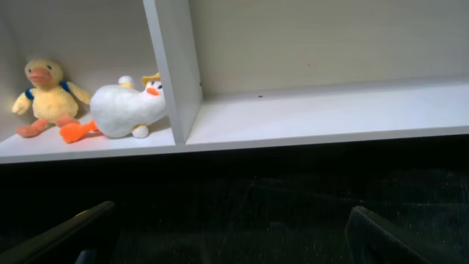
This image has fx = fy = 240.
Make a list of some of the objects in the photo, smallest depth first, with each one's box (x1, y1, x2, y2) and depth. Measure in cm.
white plush duck: [60, 73, 166, 143]; 32.7 cm
yellow plush duck: [12, 59, 91, 138]; 40.2 cm

